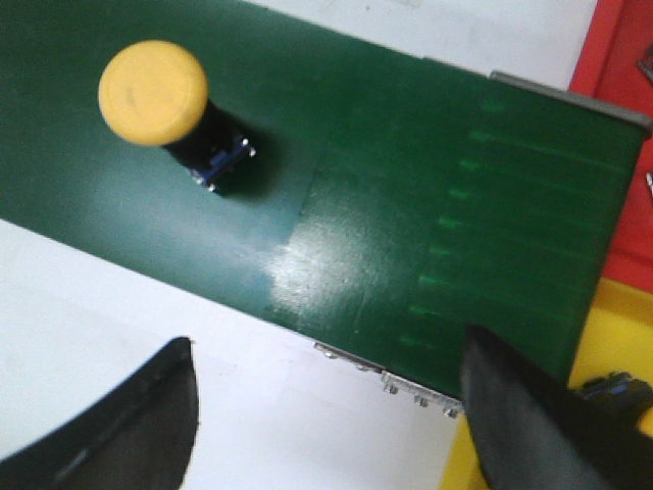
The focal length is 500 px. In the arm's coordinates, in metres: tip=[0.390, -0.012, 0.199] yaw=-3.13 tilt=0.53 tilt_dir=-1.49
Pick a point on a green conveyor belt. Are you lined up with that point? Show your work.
Green conveyor belt: at (418, 199)
Spot straight below the gripper: (344, 346)
Gap right in the image: about 0.036 m
Gap up in the image: about 0.068 m
Image right, in the arm's axes = (cos(yaw), sin(yaw)) = (cos(-3.13), sin(-3.13)) = (-1.000, -0.012)
Image up, in the arm's axes = (-sin(yaw), cos(yaw)) = (0.012, -1.000)
Move = gap right * image right + gap up * image up = 0.036 * (-1.000, -0.012) + 0.068 * (0.012, -1.000) = (-0.035, -0.068) m
New position = tip + move = (0.390, -0.012) + (-0.035, -0.068) = (0.355, -0.080) m
Distance to move = sqrt((-0.035)^2 + (-0.068)^2) = 0.076 m
Lined up (within 0.02 m)? 0.076 >= 0.02, so no
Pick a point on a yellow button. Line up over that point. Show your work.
Yellow button: at (153, 94)
Spot straight below the gripper: (344, 346)
Gap right in the image: about -0.062 m
Gap up in the image: about 0.090 m
Image right, in the arm's axes = (cos(yaw), sin(yaw)) = (cos(-3.13), sin(-3.13)) = (-1.000, -0.012)
Image up, in the arm's axes = (-sin(yaw), cos(yaw)) = (0.012, -1.000)
Move = gap right * image right + gap up * image up = -0.062 * (-1.000, -0.012) + 0.090 * (0.012, -1.000) = (0.063, -0.089) m
New position = tip + move = (0.390, -0.012) + (0.063, -0.089) = (0.453, -0.101) m
Distance to move = sqrt(0.063^2 + (-0.089)^2) = 0.109 m
Lined up before moving (within 0.02 m)? 0.109 >= 0.02, so no
